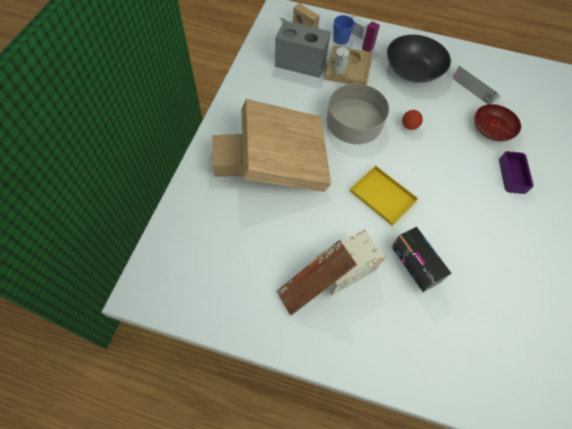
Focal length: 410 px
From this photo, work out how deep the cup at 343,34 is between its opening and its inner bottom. 41 mm
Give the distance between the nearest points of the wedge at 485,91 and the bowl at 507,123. 19 mm
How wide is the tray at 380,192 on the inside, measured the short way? 70 mm
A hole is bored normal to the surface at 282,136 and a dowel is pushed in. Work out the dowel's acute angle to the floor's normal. 20 degrees
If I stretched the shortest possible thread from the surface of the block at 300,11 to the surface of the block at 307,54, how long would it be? 66 mm
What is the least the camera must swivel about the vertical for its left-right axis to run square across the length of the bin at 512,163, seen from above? 1 degree
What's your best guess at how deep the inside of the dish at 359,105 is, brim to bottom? 40 mm
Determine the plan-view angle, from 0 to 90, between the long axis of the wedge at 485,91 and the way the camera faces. 44 degrees
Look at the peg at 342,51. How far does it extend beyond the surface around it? 47 mm
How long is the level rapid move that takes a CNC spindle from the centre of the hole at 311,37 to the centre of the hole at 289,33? 45 mm
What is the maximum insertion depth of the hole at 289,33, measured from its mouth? 6 mm
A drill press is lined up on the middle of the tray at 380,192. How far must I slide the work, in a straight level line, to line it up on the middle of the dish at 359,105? 179 mm
